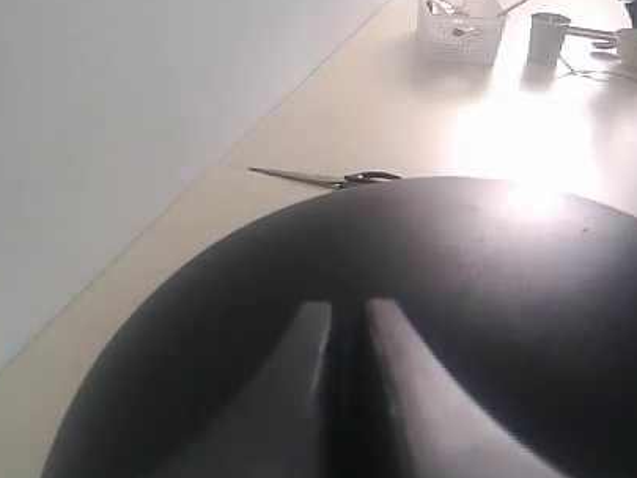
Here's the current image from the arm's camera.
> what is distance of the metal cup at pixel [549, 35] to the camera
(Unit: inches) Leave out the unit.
47.5
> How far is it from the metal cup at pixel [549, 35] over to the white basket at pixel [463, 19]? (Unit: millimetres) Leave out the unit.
145
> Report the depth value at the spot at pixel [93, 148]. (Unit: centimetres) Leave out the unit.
66.0
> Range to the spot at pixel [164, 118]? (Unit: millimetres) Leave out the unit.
758
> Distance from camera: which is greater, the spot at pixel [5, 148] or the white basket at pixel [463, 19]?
white basket at pixel [463, 19]
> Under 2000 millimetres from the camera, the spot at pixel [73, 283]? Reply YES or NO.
YES
